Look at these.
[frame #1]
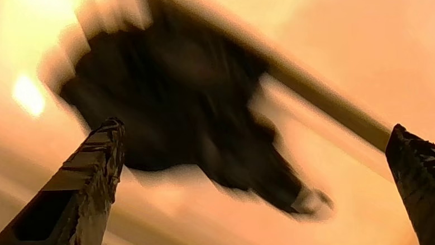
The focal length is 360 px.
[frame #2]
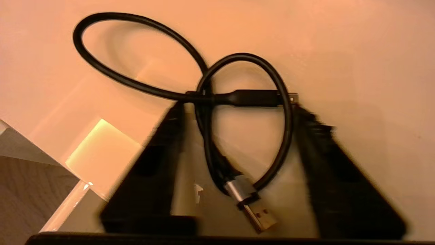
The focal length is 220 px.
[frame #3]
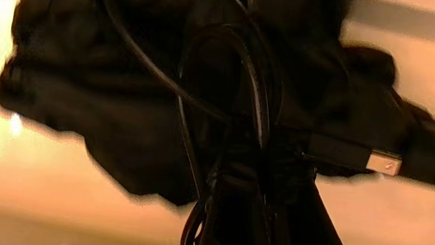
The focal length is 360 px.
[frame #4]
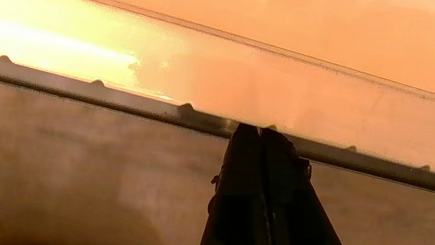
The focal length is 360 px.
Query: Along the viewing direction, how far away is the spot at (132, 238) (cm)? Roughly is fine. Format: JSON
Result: {"answer_cm": 50}
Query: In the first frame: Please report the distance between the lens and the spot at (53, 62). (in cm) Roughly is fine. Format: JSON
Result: {"answer_cm": 34}
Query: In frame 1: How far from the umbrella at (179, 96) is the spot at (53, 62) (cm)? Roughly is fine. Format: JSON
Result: {"answer_cm": 13}
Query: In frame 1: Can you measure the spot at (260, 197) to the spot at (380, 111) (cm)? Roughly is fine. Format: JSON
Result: {"answer_cm": 15}
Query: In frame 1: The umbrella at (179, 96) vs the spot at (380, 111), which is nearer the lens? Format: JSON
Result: {"answer": "spot at (380, 111)"}
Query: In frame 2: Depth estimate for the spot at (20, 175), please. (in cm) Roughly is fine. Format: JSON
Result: {"answer_cm": 55}
